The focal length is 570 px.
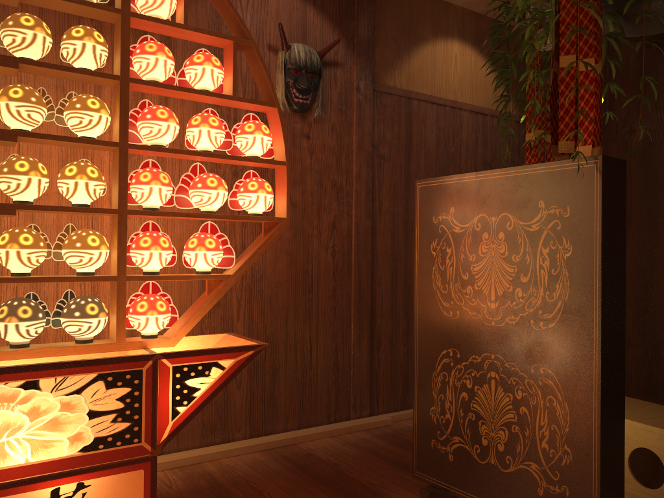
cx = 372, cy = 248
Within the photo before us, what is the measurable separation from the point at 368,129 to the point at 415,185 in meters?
1.02

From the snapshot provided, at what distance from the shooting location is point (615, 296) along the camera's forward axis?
1757 mm

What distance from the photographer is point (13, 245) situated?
5.59 feet

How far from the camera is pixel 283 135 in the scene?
223 cm

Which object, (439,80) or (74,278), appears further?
(439,80)

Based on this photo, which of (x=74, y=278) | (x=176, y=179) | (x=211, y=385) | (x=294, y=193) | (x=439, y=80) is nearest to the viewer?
(x=74, y=278)

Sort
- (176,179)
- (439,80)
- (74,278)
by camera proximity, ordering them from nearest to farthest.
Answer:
(74,278), (176,179), (439,80)

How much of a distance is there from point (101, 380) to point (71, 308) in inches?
10.3

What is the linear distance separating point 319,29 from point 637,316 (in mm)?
2805

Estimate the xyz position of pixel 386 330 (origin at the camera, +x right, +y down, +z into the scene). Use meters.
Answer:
(0.08, 0.47, 3.31)

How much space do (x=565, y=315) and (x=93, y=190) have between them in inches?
61.1

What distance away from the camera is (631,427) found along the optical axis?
216 cm

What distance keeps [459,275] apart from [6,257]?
1481mm

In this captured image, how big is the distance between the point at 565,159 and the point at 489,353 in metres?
0.72

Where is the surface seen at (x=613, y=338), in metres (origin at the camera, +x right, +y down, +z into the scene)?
(0.73, 0.27, 1.75)

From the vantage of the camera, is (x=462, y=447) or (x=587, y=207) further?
(x=462, y=447)

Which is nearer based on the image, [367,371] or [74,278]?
[74,278]

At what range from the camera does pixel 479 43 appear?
3751 mm

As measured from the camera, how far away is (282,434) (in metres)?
2.88

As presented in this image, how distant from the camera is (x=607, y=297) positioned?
173 centimetres

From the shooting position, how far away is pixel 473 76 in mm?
3715

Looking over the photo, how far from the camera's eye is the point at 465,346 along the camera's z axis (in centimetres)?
210

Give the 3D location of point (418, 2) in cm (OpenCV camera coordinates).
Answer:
(28, -148, 345)
